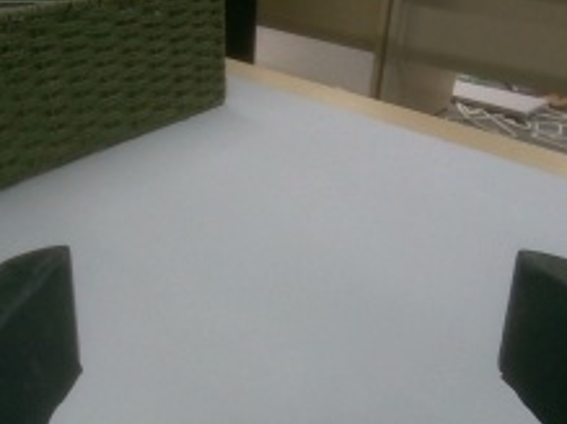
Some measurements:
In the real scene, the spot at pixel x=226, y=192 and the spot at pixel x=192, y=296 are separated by 116 millimetres, point to point.
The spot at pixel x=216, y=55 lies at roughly 528 millimetres from the camera.
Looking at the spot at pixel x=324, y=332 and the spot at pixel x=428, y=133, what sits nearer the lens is the spot at pixel x=324, y=332.
